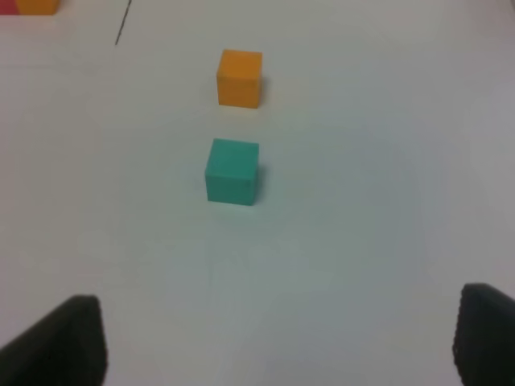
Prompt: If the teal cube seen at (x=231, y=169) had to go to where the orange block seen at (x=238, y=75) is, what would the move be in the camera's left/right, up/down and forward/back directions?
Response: right 0 in, up 4 in, forward 3 in

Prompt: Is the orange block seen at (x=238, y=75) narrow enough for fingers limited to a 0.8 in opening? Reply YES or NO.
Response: NO

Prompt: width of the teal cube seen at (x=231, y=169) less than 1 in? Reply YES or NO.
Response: NO

